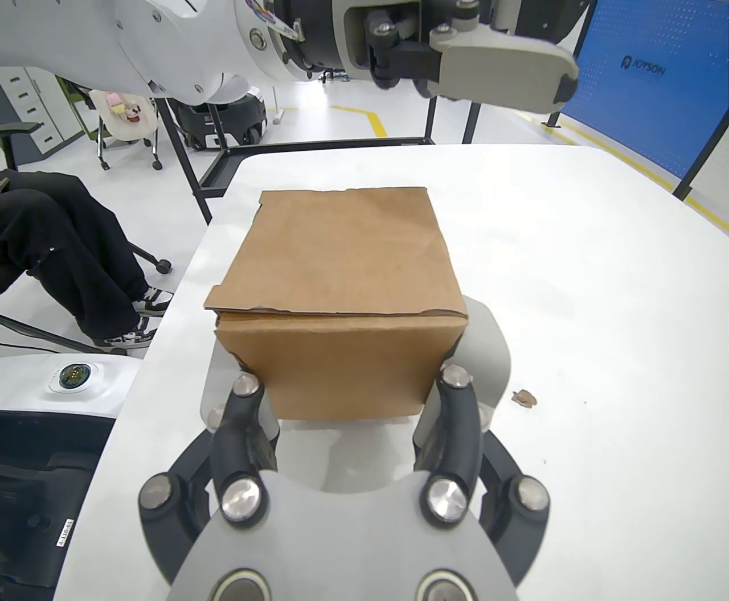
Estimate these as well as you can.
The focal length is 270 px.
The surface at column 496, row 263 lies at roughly 24.3 centimeters from the camera.
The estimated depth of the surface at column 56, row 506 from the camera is 39.9 centimeters.
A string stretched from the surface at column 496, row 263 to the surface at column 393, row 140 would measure 94.5 centimeters.
